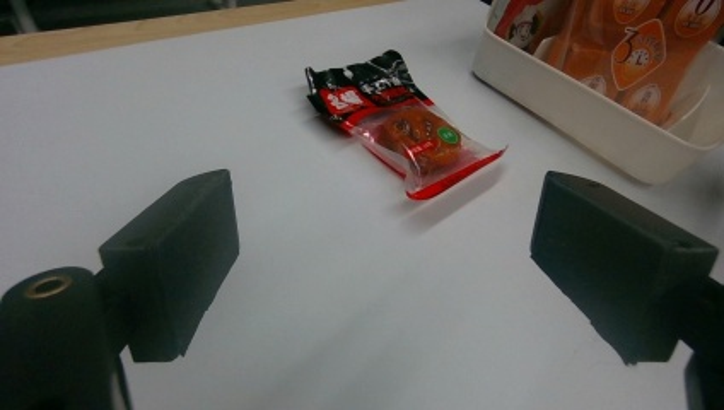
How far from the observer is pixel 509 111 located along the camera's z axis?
1.221ft

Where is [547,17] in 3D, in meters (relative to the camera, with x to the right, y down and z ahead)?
(0.177, -0.179, 0.352)

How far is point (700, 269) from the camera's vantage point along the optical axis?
64mm

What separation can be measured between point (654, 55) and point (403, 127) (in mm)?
254

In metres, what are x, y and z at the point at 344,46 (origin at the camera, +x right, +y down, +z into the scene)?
(-0.019, -0.165, 0.385)

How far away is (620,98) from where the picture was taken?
0.351m

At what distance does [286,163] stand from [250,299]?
10.3 cm

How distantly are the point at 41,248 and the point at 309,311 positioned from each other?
0.443 feet

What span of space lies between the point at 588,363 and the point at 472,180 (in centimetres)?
14.2

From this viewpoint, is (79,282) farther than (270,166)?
No

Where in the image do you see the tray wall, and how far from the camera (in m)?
(581, 106), 0.330 m

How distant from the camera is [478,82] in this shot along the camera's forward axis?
0.397 m

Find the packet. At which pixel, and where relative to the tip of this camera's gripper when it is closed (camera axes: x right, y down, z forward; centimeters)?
(402, 132), offset (2.5, -4.9, 16.6)

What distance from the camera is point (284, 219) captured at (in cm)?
22.5

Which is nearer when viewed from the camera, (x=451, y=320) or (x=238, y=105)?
(x=451, y=320)

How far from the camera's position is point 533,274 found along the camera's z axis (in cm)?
24.0

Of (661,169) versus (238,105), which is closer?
(238,105)

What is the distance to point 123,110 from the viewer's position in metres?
0.254

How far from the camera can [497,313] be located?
8.46 inches
